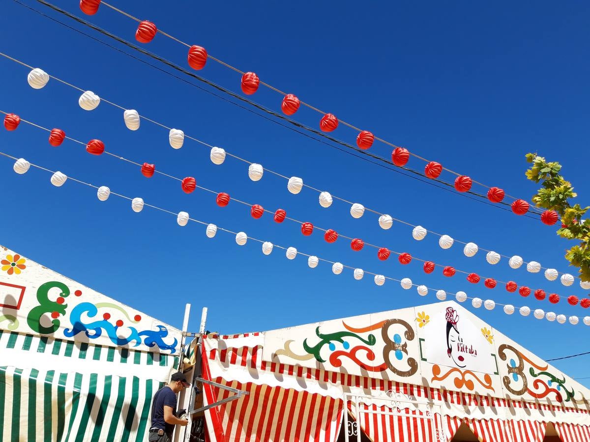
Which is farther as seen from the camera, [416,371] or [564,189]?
[416,371]

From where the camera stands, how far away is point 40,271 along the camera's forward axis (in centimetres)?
675

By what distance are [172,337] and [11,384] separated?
2.39 m

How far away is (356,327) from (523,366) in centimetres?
539

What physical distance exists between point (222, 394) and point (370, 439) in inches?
122

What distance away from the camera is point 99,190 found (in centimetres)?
731

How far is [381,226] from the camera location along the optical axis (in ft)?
27.5

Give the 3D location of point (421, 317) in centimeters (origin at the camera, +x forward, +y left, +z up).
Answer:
(996, -304, -231)

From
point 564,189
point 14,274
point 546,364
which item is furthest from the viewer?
point 546,364

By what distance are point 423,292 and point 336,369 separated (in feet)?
11.2

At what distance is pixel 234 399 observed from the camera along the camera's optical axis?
6531 millimetres

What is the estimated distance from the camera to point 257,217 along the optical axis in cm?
790

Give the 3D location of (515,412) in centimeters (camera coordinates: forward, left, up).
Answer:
(1014, -537, -468)

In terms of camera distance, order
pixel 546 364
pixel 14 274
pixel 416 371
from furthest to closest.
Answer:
pixel 546 364
pixel 416 371
pixel 14 274

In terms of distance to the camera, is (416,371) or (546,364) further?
(546,364)

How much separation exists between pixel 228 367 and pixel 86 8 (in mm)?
5917

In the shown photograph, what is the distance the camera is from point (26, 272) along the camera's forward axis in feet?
21.9

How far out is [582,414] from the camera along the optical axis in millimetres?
11227

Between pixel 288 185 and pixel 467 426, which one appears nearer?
pixel 288 185

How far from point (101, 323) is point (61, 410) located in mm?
1370

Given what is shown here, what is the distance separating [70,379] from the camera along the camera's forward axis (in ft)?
20.8

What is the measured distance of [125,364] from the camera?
22.5 feet

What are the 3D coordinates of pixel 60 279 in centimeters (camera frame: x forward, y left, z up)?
(684, 386, -96)
